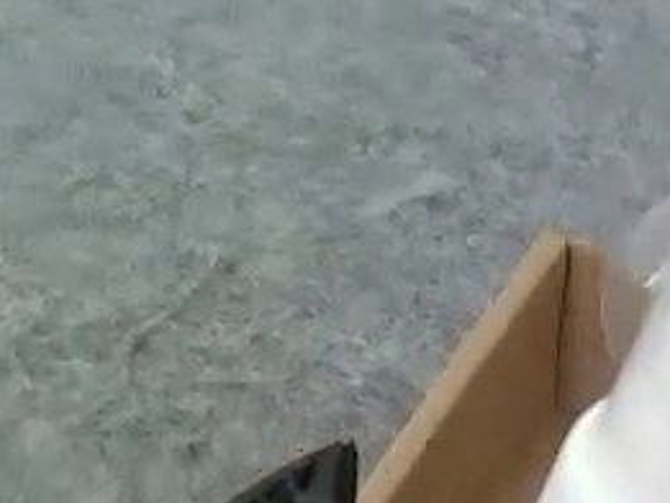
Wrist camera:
the cardboard box at (x=465, y=391) depth (from camera) (centimeters)	19
measured depth of the point at (x=532, y=170) (centimeters)	30
estimated depth of the point at (x=658, y=417) (centimeters)	9
